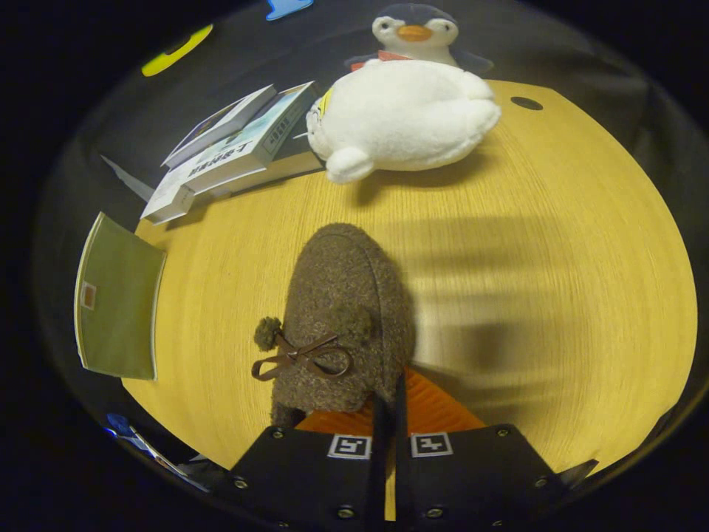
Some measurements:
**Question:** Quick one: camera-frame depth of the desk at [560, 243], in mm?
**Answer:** 147

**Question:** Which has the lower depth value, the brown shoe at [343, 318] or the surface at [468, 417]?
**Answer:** surface at [468, 417]

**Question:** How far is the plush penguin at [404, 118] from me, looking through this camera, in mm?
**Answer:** 148

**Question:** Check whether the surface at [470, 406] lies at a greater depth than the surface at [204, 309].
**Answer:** No

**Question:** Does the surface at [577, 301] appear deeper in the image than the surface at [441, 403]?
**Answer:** Yes

